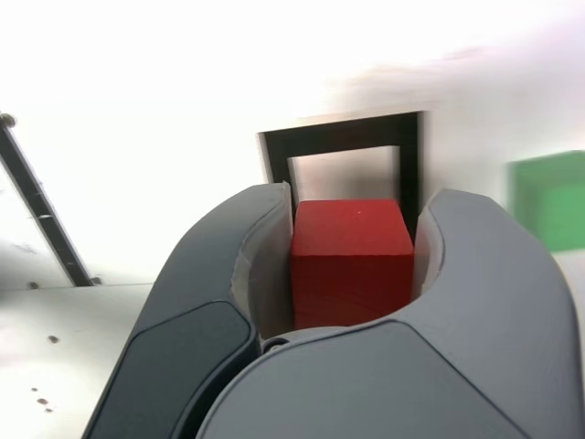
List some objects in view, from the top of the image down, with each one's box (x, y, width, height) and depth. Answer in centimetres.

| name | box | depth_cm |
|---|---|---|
| black square frame | [259, 112, 165, 129] | 20.8 |
| black metal strip | [0, 122, 93, 164] | 25.3 |
| green cube | [510, 151, 75, 101] | 17.6 |

